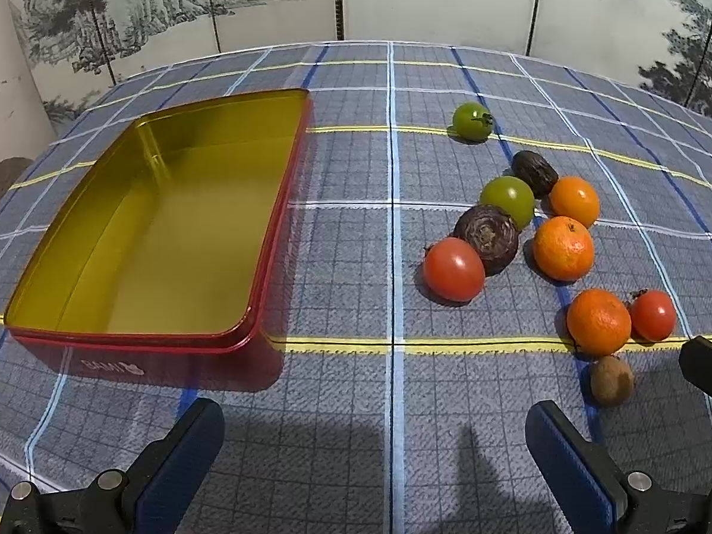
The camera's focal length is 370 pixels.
Could you tell me whether the red tomato at pixel (453, 267) would fit into a gap 1 centimetre wide? Write 1 for yes and 0 for no.
Answer:
0
As seen in the photo, which lies farther from the camera: the red tomato at pixel (453, 267) or the green tomato at pixel (506, 192)?
Answer:
The green tomato.
the depth at the dark wrinkled fruit at pixel (485, 226) in cm? Don't use digits.
Answer:
Twenty centimetres.
